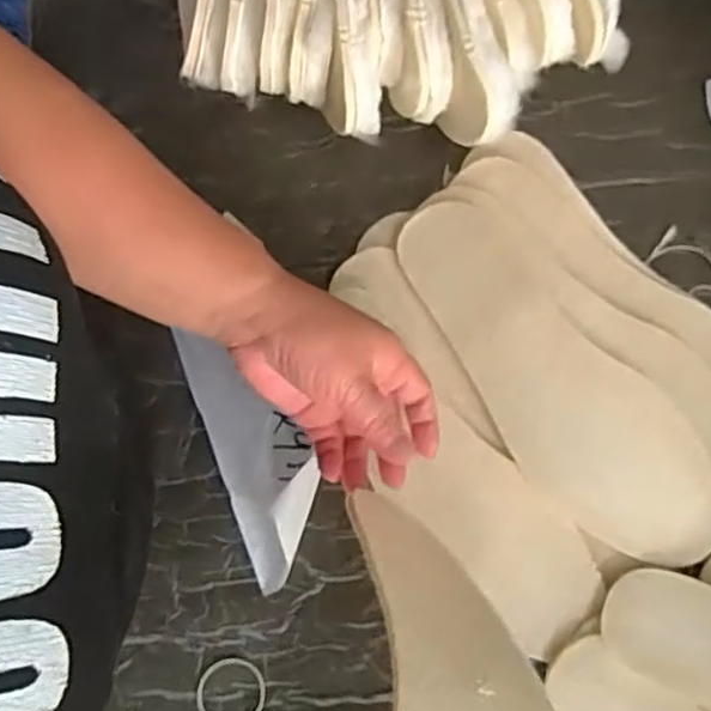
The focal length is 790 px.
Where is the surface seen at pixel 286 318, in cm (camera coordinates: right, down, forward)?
(-3.5, -1.9, 41.3)

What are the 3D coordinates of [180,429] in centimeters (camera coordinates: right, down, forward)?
(-11.6, 4.9, 52.6)

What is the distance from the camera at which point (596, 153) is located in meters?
0.564

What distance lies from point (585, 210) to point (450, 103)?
0.112 meters

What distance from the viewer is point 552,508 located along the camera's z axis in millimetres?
493

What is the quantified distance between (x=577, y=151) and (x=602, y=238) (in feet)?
0.265

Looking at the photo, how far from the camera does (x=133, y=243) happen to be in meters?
0.406

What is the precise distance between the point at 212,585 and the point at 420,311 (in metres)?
0.222

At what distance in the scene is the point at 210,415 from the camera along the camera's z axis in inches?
20.61

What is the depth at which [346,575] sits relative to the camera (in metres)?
0.504

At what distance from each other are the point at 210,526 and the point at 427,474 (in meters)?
0.145

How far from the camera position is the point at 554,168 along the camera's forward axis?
1.735 feet

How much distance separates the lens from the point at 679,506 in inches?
18.84

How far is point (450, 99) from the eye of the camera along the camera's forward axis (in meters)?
0.511

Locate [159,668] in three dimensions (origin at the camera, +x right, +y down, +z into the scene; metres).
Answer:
(-0.121, 0.194, 0.491)

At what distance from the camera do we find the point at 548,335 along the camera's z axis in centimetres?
50.6

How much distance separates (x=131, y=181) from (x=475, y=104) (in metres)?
0.218

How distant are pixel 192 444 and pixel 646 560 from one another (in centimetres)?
29.6
